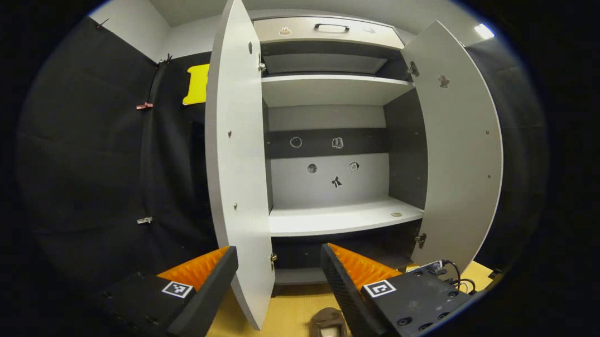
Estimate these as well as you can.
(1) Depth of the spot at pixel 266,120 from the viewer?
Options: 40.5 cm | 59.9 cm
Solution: 59.9 cm
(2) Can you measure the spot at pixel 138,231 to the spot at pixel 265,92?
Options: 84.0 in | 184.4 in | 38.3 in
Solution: 38.3 in
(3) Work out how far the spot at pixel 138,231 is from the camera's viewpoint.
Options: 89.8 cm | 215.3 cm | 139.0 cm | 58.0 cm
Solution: 58.0 cm
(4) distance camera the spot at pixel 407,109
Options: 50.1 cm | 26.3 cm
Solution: 50.1 cm
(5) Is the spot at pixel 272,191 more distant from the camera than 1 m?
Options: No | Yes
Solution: No
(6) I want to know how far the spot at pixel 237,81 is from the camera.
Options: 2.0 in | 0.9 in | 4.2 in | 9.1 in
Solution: 9.1 in
